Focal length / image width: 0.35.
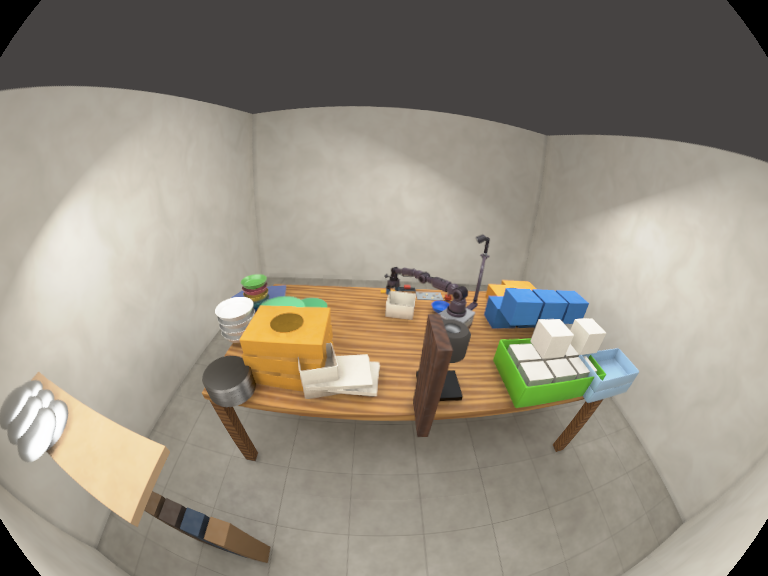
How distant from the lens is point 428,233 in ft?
12.815

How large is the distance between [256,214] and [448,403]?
12.306 feet

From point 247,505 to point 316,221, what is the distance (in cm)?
353.3

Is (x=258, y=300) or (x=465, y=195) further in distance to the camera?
(x=465, y=195)

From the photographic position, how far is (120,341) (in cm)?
127.4

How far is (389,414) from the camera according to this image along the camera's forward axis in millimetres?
1179

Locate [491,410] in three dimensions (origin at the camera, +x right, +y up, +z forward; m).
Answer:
(0.544, -0.620, 1.196)

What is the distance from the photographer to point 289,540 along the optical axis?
1028mm

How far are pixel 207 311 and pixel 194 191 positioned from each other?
130.9 centimetres

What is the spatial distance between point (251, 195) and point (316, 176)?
1.018 m

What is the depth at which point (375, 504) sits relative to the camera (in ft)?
4.351

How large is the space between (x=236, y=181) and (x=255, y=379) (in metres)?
2.829

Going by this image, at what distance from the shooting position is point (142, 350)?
151.4 centimetres

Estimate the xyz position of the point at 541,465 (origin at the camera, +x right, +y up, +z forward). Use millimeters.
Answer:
(1200, -1353, 1498)

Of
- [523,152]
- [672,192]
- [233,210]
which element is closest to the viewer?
[672,192]

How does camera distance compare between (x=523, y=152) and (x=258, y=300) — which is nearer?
(x=258, y=300)

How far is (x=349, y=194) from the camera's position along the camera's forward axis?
362.6 cm

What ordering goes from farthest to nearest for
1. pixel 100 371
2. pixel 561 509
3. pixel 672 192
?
1. pixel 672 192
2. pixel 561 509
3. pixel 100 371

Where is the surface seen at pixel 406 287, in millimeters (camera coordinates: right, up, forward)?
(193, 4, 2306)

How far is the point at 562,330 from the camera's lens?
3.466ft

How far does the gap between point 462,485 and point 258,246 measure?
13.334 feet

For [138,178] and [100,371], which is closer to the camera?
[100,371]

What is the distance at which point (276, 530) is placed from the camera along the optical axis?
1071 millimetres
